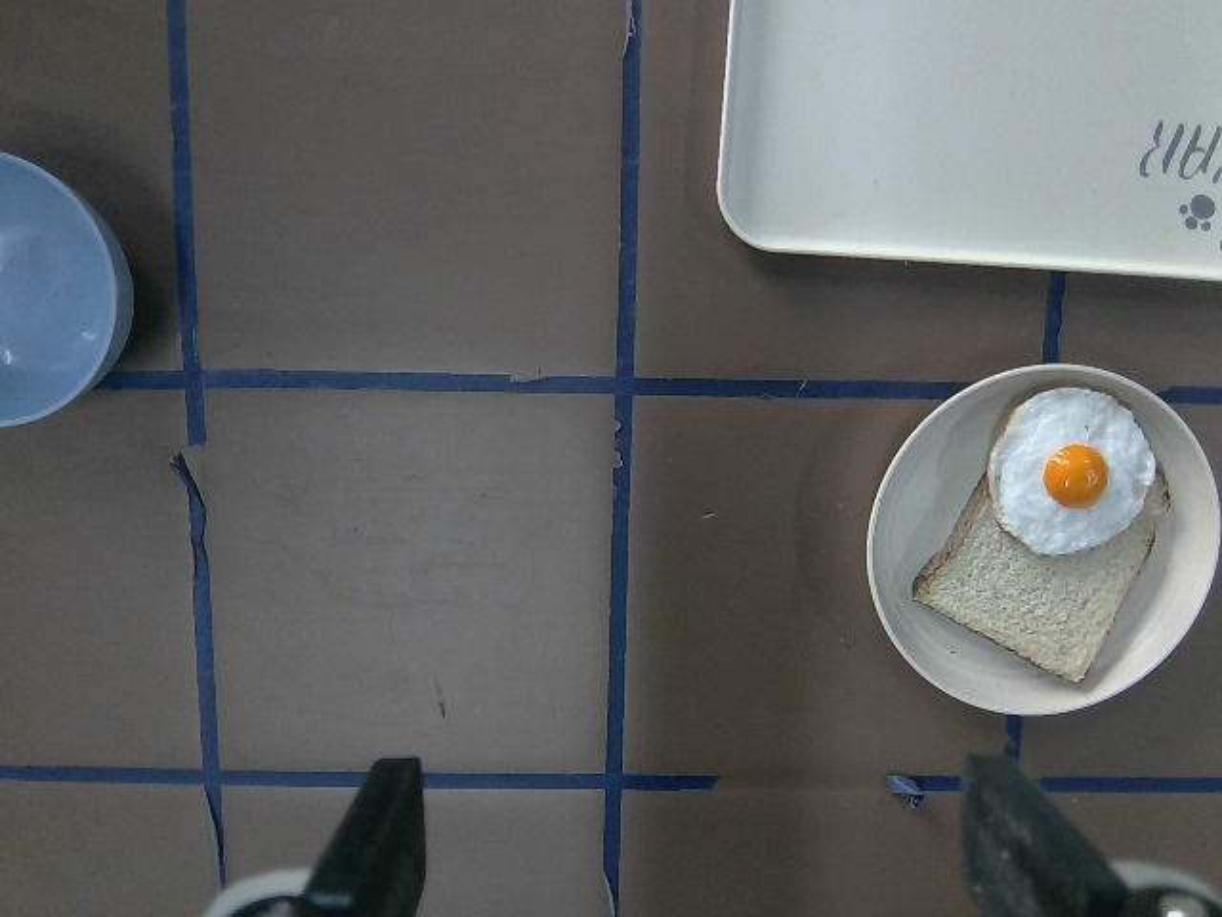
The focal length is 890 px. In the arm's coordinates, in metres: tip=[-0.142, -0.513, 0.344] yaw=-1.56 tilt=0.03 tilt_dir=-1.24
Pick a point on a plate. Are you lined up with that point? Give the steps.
Plate: at (936, 469)
Going straight down, the gripper lands at: (626, 499)
Gap right in the image ≈ 0.175 m
Gap up in the image ≈ 0.014 m
Image right, in the arm's axes = (cos(yaw), sin(yaw)) = (cos(-1.56), sin(-1.56)) = (0.011, -1.000)
Image up, in the arm's axes = (-sin(yaw), cos(yaw)) = (1.000, 0.011)
Move = gap right · image right + gap up · image up = 0.175 · (0.011, -1.000) + 0.014 · (1.000, 0.011) = (0.016, -0.175) m
New position = tip + move = (-0.142, -0.513) + (0.016, -0.175) = (-0.126, -0.688) m
Length of the move = √(0.016² + (-0.175)²) = 0.176 m
Lined up (within 0.02 m)? 0.176 ≥ 0.02, so no
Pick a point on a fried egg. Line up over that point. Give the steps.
Fried egg: at (1072, 463)
Going straight down, the gripper lands at: (626, 499)
Gap right in the image ≈ 0.238 m
Gap up in the image ≈ 0.018 m
Image right, in the arm's axes = (cos(yaw), sin(yaw)) = (cos(-1.56), sin(-1.56)) = (0.011, -1.000)
Image up, in the arm's axes = (-sin(yaw), cos(yaw)) = (1.000, 0.011)
Move = gap right · image right + gap up · image up = 0.238 · (0.011, -1.000) + 0.018 · (1.000, 0.011) = (0.021, -0.238) m
New position = tip + move = (-0.142, -0.513) + (0.021, -0.238) = (-0.121, -0.751) m
Length of the move = √(0.021² + (-0.238)²) = 0.239 m
Already lined up (within 0.02 m)? 0.239 ≥ 0.02, so no
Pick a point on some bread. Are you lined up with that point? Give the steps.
Bread: at (1045, 606)
Going straight down, the gripper lands at: (626, 499)
Gap right in the image ≈ 0.234 m
Gap up in the image ≈ -0.064 m
Image right, in the arm's axes = (cos(yaw), sin(yaw)) = (cos(-1.56), sin(-1.56)) = (0.011, -1.000)
Image up, in the arm's axes = (-sin(yaw), cos(yaw)) = (1.000, 0.011)
Move = gap right · image right + gap up · image up = 0.234 · (0.011, -1.000) + (-0.064) · (1.000, 0.011) = (-0.061, -0.235) m
New position = tip + move = (-0.142, -0.513) + (-0.061, -0.235) = (-0.203, -0.748) m
Length of the move = √((-0.061)² + (-0.235)²) = 0.243 m
Lined up (within 0.02 m)? 0.243 ≥ 0.02, so no
